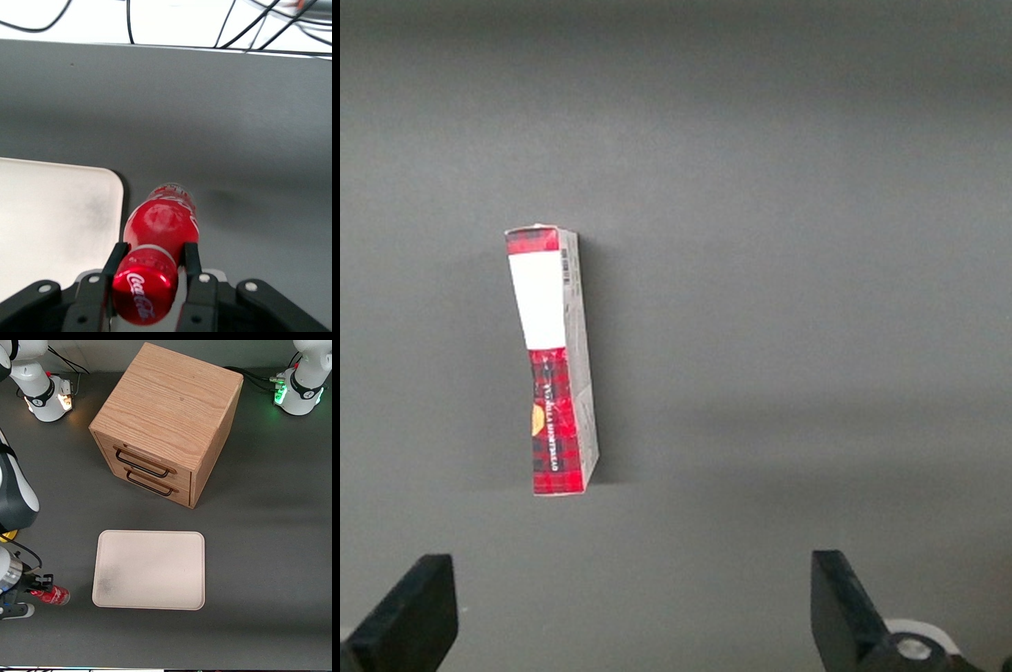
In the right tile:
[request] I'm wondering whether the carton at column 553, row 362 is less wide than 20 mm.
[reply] no
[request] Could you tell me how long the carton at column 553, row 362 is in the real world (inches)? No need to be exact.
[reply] about 8 in
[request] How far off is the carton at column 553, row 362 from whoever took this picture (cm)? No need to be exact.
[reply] about 48 cm
